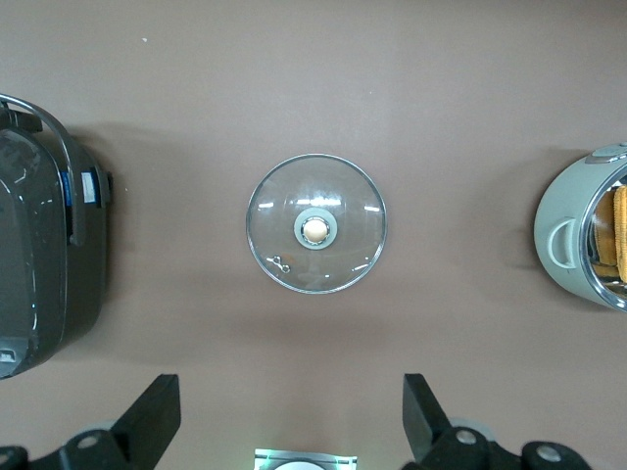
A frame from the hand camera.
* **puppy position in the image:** not in this picture
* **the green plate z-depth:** not in the image
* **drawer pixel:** no drawer in this image
